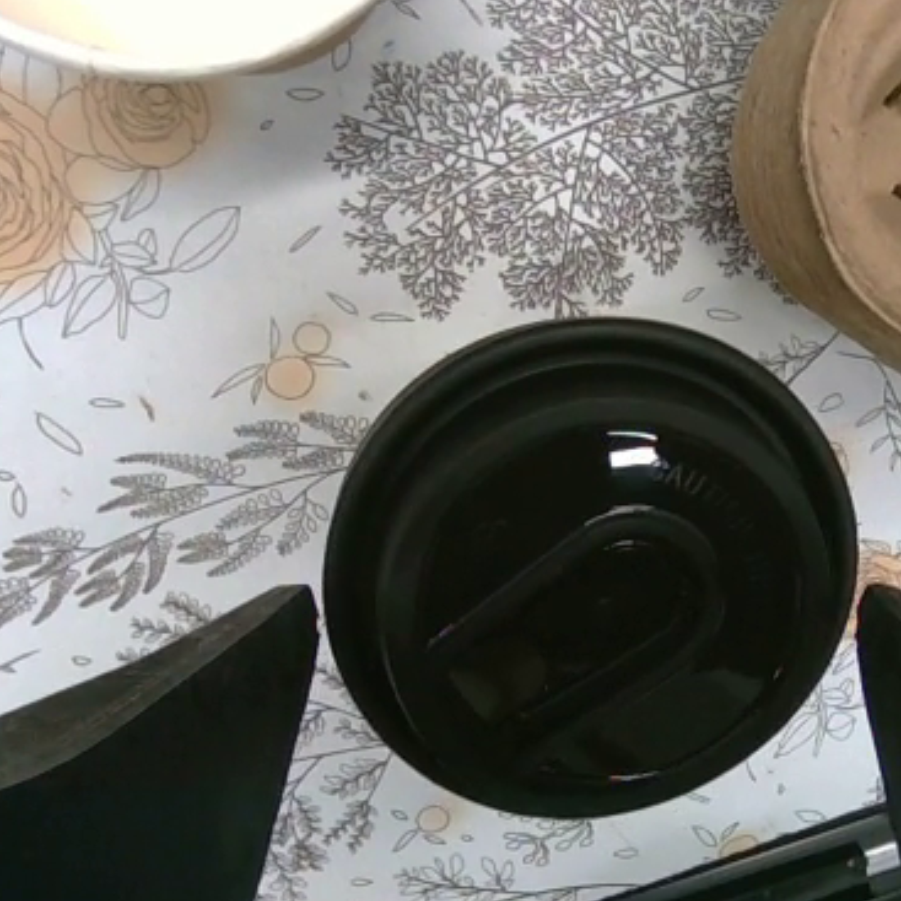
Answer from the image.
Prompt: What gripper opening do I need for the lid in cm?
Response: 8.7 cm

